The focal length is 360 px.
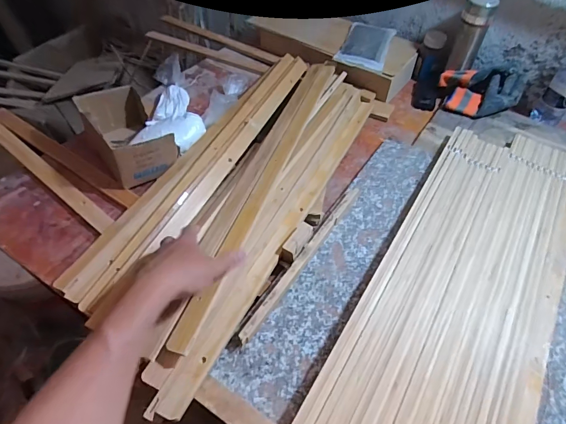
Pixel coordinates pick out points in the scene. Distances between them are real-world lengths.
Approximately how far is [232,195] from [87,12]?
1.548 metres

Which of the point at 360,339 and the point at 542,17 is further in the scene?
the point at 542,17

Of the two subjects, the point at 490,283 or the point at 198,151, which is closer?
the point at 490,283

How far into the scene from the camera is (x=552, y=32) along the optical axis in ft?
2.356

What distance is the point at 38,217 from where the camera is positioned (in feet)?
2.152

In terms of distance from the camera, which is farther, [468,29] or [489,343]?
[468,29]

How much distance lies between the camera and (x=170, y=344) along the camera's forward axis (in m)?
0.456

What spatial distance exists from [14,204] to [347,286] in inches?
22.85

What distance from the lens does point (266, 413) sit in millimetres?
446

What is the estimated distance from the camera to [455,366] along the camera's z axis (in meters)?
0.443

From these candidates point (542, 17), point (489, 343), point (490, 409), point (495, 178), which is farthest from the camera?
point (542, 17)

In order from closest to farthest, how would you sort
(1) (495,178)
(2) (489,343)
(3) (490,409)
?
(3) (490,409)
(2) (489,343)
(1) (495,178)

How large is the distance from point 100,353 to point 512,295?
0.519 m

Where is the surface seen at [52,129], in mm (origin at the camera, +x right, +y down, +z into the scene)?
(-865, -312, 1453)

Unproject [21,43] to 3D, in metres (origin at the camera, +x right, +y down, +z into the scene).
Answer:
(-1.253, -0.812, 1.868)

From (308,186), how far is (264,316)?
24.8 centimetres

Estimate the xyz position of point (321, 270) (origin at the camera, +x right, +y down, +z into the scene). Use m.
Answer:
(0.061, 0.092, 0.564)

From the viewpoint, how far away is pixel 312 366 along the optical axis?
0.476m

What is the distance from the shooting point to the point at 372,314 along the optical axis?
0.479 metres

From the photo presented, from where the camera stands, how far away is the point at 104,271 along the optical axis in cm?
56.1

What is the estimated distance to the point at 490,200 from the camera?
1.974 ft

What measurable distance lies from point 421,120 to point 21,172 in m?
0.801

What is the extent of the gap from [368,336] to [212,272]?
0.704 ft
